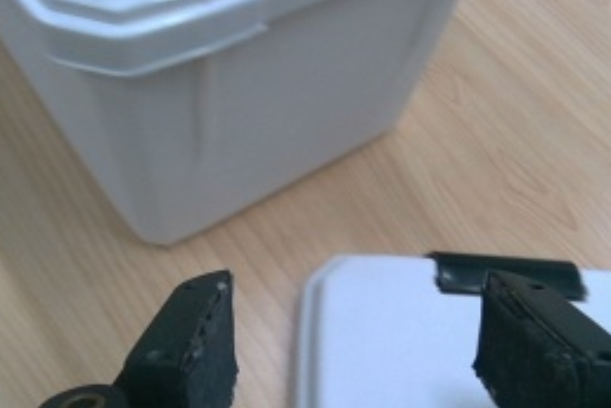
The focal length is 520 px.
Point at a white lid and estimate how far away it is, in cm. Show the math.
Pixel: (121, 36)
Edges: (43, 35), (254, 35)
Size in the image = 254 - 43 = 211 px
Real size ≈ 5.1 cm
Distance = focal length · real size / size in the image = 520 · 5.1 / 211 = 12.6 cm
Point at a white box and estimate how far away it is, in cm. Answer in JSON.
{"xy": [211, 93], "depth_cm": 15.9}
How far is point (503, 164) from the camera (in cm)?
29.0
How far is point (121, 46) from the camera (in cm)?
11.7
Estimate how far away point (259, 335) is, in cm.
22.8
